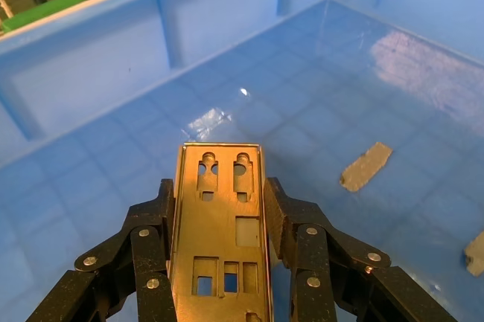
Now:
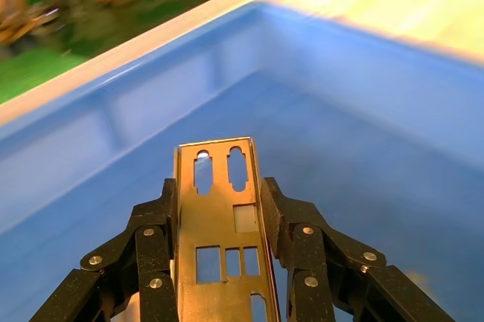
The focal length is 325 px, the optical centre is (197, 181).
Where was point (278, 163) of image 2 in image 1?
[347, 95]
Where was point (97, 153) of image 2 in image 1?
[150, 69]
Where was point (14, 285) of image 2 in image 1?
[61, 193]
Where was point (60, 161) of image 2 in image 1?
[112, 71]
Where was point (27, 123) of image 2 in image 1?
[84, 17]
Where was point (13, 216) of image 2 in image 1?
[59, 126]
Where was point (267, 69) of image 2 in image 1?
[336, 0]
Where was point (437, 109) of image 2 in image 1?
out of view
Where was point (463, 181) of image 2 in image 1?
out of view
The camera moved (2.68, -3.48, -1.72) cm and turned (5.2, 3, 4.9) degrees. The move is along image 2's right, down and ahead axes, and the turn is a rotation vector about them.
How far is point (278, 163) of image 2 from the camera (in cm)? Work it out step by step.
Same point in image 1: (347, 95)
Lens distortion: small
Corrected for the turn = (347, 95) rotated by (-5.2, -3, -4.9) degrees = (318, 116)
Parallax in y = 116 - 163 = -47 px
Pixels from centre = 116 - 181 = -65 px
Depth = (focal length * move down - pixels from centre * move ahead) / parallax = (325 * (-3.48) - (-65) * (-1.72)) / (-47) = (-1131 - 111.8) / (-47) = -1242.8 / (-47) = 26.4 cm
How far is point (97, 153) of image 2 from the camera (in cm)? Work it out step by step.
Same point in image 1: (150, 69)
Lens distortion: small
Corrected for the turn = (150, 69) rotated by (-5.2, -3, -4.9) degrees = (126, 105)
Parallax in y = 105 - 153 = -48 px
Pixels from centre = 105 - 181 = -76 px
Depth = (focal length * move down - pixels from centre * move ahead) / parallax = (325 * (-3.48) - (-76) * (-1.72)) / (-48) = (-1131 - 130.72) / (-48) = -1261.72 / (-48) = 26.3 cm
